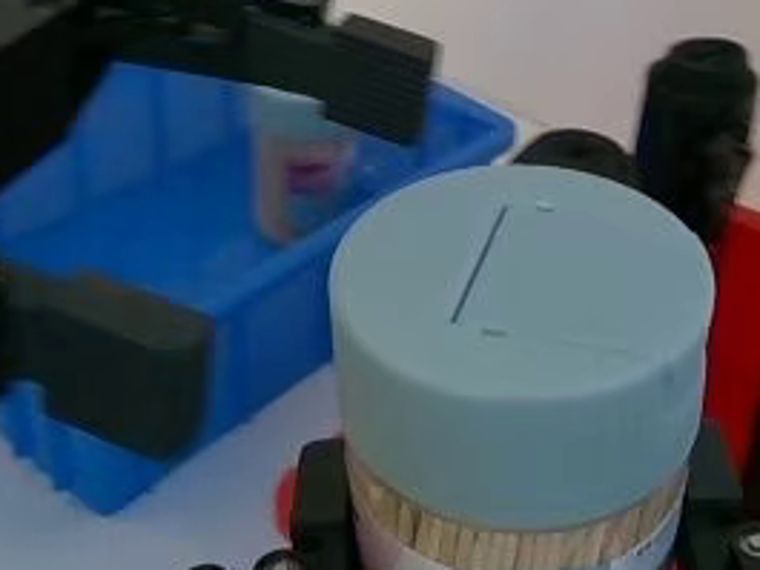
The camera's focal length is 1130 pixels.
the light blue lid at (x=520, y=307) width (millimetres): 41
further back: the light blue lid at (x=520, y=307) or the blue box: blue box
